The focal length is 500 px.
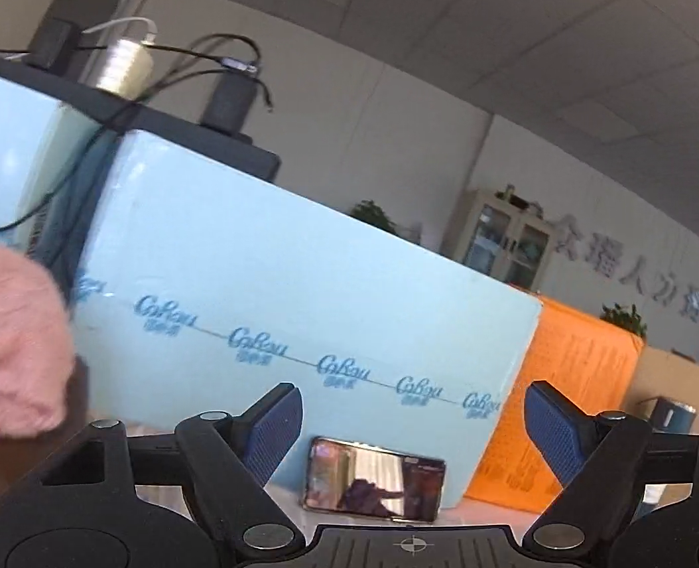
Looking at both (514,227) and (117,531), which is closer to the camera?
(117,531)

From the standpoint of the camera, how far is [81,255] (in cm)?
37.2

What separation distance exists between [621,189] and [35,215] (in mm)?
4972

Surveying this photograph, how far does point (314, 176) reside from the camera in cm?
396.3

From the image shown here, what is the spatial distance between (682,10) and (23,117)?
2.555m

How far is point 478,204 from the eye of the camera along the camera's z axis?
12.609ft

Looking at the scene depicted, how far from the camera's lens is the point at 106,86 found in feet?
1.381

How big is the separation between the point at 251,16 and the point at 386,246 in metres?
4.074

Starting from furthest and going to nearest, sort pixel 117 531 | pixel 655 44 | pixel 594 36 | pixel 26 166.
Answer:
pixel 594 36
pixel 655 44
pixel 26 166
pixel 117 531

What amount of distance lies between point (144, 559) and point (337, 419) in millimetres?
422

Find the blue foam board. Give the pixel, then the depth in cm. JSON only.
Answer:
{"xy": [308, 332], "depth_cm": 44.3}

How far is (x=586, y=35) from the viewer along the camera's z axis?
2333 mm

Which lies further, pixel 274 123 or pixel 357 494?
pixel 274 123

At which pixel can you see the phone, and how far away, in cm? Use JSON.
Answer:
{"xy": [375, 488], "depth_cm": 46.7}

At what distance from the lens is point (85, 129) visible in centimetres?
40.3

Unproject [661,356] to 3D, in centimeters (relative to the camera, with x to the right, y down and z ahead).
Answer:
(44.2, 10.9, 60.2)

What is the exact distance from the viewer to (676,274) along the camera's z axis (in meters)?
4.458

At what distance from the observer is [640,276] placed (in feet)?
14.445

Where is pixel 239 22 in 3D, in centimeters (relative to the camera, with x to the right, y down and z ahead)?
(-100.2, -219.0, 373.1)
